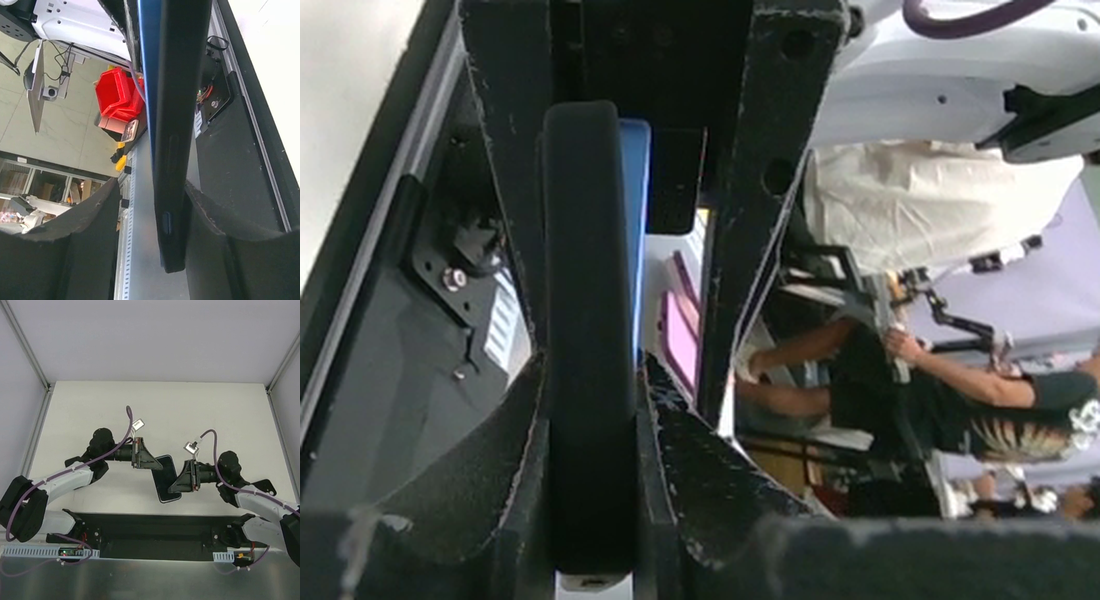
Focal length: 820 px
How much farther off is the surface at 986,302 than the surface at 918,351? Answer in cm. Answer in JSON. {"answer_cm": 105.7}
How much farther off is the surface at 365,474 than the surface at 587,372? Answer in cm. Answer in JSON. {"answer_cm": 26.6}
How much farther off is the surface at 302,368 than the surface at 945,563? Answer in cm. Answer in JSON. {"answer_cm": 32.6}
How far does the surface at 365,474 sit from the surface at 918,351? Answer in cm. Answer in JSON. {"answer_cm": 297.5}
camera to the surface at 1095,116 distance pls
Answer in cm. Answer in JSON. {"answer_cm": 44.4}
